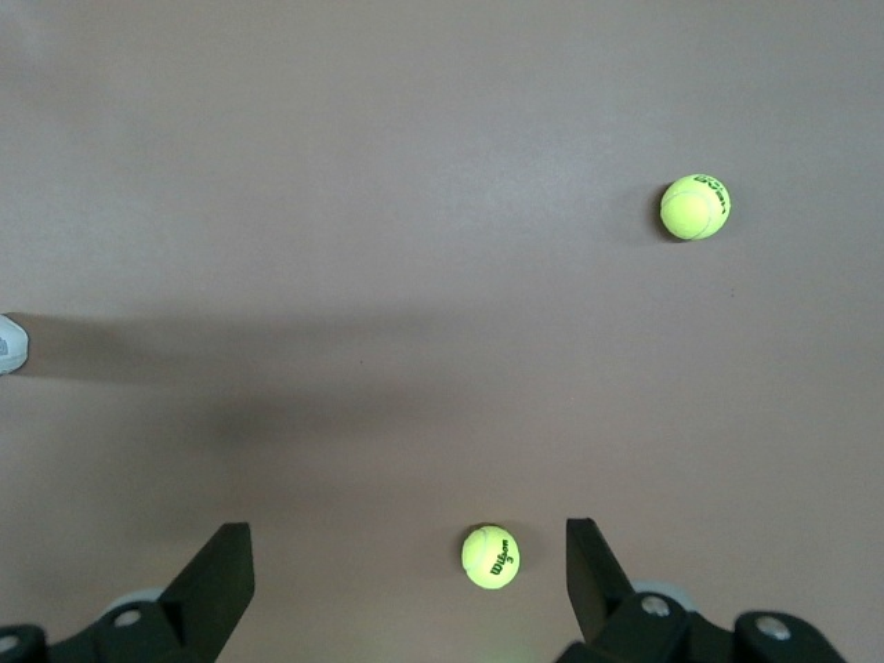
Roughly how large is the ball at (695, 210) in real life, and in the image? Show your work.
Real size ≈ 6.5 cm
Edges: (695, 174), (695, 239)
Size in the image = 239 − 174 = 65 px
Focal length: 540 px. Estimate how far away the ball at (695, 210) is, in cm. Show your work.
Depth = focal length × real size ÷ size in the image = 540 × 6.5 ÷ 65 = 54.0 cm
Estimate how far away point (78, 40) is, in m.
0.56
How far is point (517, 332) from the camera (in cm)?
61.3
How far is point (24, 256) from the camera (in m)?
0.60
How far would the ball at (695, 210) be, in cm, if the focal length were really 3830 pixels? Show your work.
Depth = focal length × real size ÷ size in the image = 3830 × 6.5 ÷ 65 = 383.0 cm
